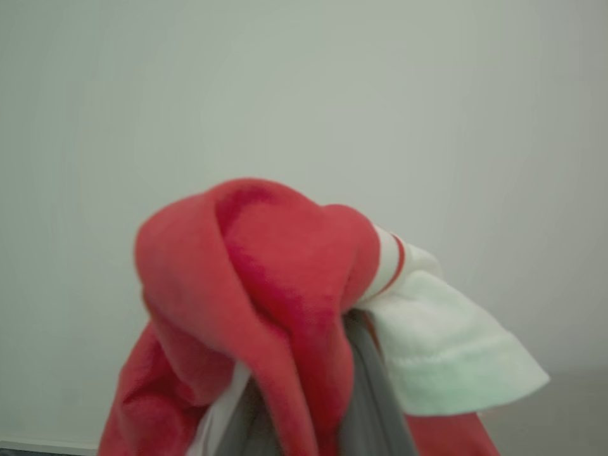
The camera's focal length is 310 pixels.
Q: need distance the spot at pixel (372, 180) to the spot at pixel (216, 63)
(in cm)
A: It comes to 33.9cm.
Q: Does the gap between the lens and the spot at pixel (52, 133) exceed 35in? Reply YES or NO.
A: NO
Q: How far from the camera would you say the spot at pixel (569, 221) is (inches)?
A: I'd estimate 20.5in.
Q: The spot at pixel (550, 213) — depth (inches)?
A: About 20.7in from the camera.
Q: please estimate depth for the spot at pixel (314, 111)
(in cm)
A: Roughly 56.3cm from the viewpoint.
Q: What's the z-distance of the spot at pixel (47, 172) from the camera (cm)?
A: Close to 63.3cm.
